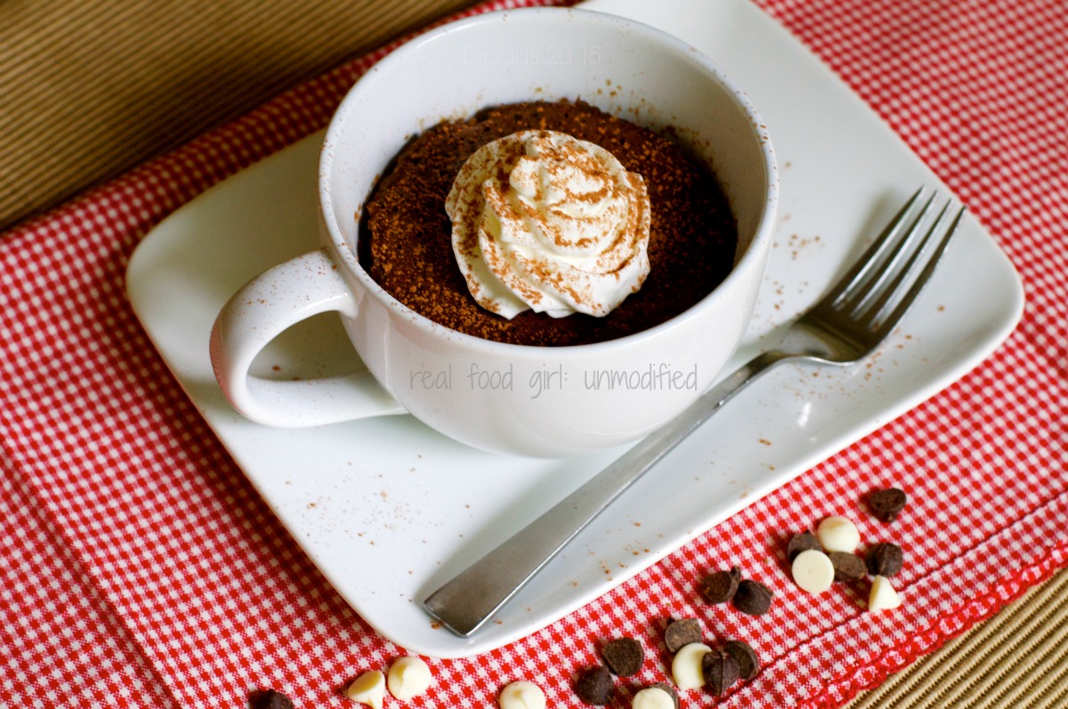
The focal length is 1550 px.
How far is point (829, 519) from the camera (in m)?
0.422
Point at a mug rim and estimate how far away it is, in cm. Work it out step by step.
Location: (557, 350)
Opposite edges: (317, 190), (775, 177)
Apparent span = √((775 - 317)² + (190 - 177)²) = 458 px
Actual span ≈ 11.1 cm
Depth = focal length · actual span / apparent span = 1550 · 11.1 / 458 = 37.6 cm
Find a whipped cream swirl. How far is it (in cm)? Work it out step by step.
Location: (548, 227)
Opposite edges: (449, 192), (648, 259)
Apparent span = √((648 - 449)² + (259 - 192)²) = 210 px
Actual span ≈ 5.3 cm
Depth = focal length · actual span / apparent span = 1550 · 5.3 / 210 = 39.1 cm
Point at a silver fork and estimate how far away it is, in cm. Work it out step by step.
Location: (803, 342)
Opposite edges: (440, 619), (961, 213)
Apparent span = √((961 - 440)² + (619 - 213)²) = 661 px
Actual span ≈ 18.0 cm
Depth = focal length · actual span / apparent span = 1550 · 18.0 / 661 = 42.2 cm
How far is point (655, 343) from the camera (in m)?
0.359
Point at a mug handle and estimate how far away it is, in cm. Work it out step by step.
Location: (271, 321)
Opposite edges: (257, 277), (324, 422)
Apparent span = √((324 - 257)² + (422 - 277)²) = 160 px
Actual span ≈ 3.8 cm
Depth = focal length · actual span / apparent span = 1550 · 3.8 / 160 = 36.8 cm
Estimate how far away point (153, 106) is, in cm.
51.2
